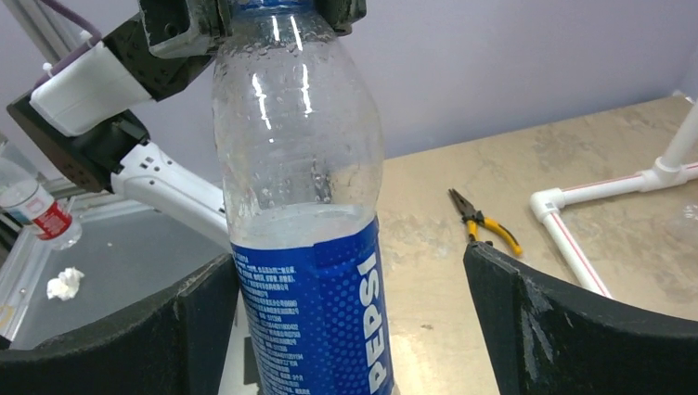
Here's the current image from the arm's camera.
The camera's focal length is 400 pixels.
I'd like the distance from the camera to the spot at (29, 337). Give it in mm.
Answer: 566 millimeters, roughly.
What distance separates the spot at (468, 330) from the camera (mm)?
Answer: Depth: 490 millimeters.
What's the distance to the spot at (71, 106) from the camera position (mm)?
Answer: The spot at (71, 106) sits about 331 millimeters away.
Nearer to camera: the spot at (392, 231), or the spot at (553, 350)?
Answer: The closer one is the spot at (553, 350).
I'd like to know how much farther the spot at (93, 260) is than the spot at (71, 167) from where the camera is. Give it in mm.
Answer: Roughly 275 millimeters farther from the camera.
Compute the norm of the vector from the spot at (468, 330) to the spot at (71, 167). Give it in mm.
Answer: Roughly 469 millimeters.
